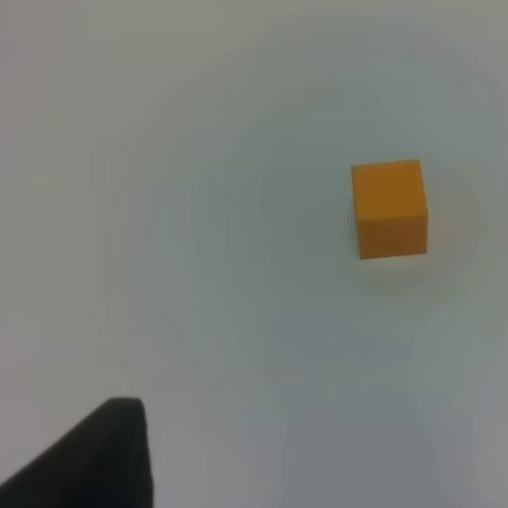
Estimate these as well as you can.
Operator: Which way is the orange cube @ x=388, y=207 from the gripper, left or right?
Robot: right
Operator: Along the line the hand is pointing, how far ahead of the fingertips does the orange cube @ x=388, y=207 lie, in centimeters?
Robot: 25.8
